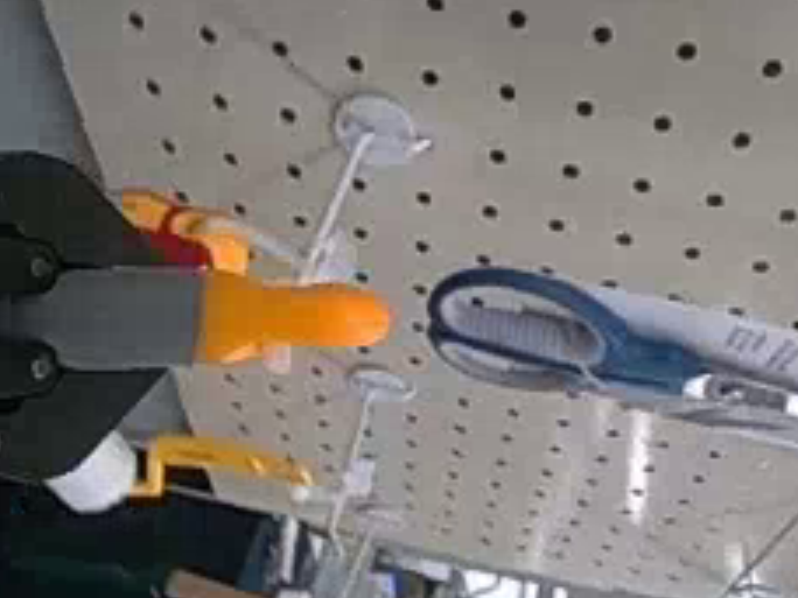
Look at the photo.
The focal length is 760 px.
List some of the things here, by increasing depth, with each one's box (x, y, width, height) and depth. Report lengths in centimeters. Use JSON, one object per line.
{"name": "blue handled scissors", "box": [427, 269, 287, 130], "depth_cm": 24.5}
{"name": "orange handled tool", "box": [116, 189, 132, 84], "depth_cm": 24.6}
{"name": "metal pegboard hook", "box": [298, 94, 132, 189], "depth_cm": 29.9}
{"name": "orange handled tool", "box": [130, 434, 182, 63], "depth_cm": 39.5}
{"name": "metal pegboard hook", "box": [326, 364, 90, 192], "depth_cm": 43.2}

